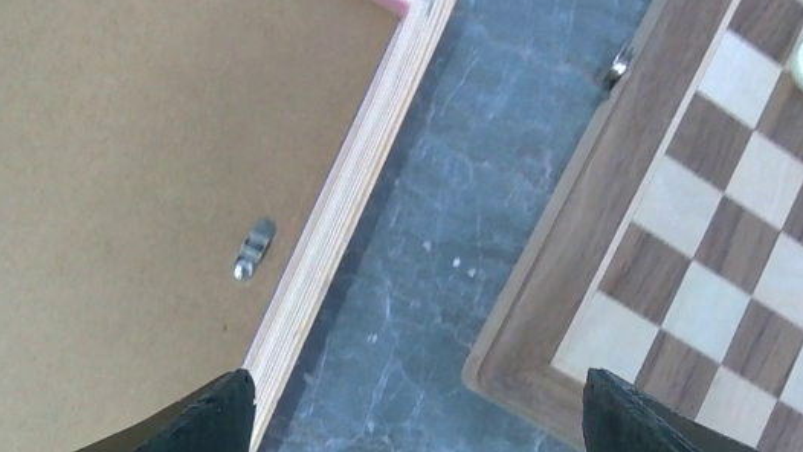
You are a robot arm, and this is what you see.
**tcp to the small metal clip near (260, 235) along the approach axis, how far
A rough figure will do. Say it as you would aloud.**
nine centimetres

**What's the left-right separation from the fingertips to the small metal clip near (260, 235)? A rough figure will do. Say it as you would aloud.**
left: six centimetres

